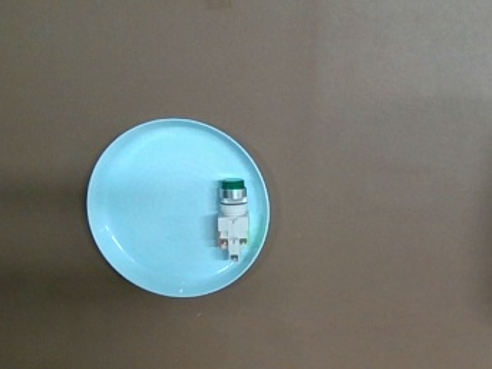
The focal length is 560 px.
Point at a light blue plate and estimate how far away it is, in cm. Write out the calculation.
Pixel: (152, 193)
Endpoints: (88, 208), (268, 208)
Apparent size = 268 - 88 = 180 px
Real size ~ 18.5 cm
Distance from the camera = focal length * real size / apparent size = 560 * 18.5 / 180 = 57.6 cm
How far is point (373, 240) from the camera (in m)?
0.592
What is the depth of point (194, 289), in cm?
58.9
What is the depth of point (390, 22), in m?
0.538
